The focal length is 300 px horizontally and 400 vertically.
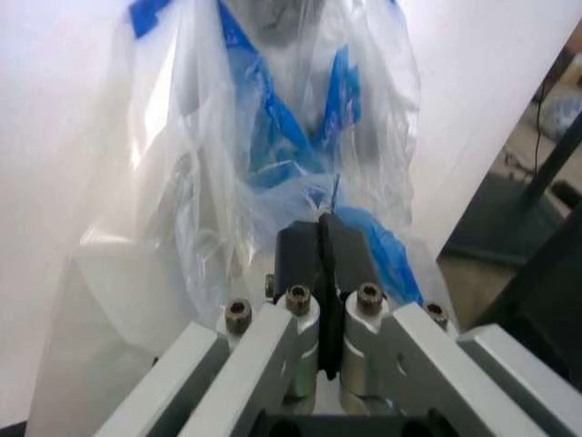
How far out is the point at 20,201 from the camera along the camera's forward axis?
0.269 metres

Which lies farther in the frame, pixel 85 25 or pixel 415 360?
pixel 85 25

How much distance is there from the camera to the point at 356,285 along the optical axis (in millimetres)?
94

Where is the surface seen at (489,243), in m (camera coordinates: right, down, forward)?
(0.679, 0.060, 1.001)

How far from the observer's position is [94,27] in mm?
226

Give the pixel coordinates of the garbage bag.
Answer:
(273, 155)

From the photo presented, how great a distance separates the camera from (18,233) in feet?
0.929

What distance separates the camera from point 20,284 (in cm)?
31.1

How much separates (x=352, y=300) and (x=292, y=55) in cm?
22.3

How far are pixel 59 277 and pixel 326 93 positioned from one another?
0.325m

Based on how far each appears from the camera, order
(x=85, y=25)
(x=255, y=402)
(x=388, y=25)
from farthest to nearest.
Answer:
(x=388, y=25)
(x=85, y=25)
(x=255, y=402)

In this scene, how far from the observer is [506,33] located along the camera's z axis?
407mm

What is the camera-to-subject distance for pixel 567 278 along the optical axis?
593 mm

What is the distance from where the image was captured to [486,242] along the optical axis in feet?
3.273

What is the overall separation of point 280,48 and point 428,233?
1.573 feet

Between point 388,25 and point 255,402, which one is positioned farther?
point 388,25

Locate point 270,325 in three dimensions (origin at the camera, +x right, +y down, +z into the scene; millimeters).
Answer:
(-5, 21, 77)

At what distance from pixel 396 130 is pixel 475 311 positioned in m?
0.763
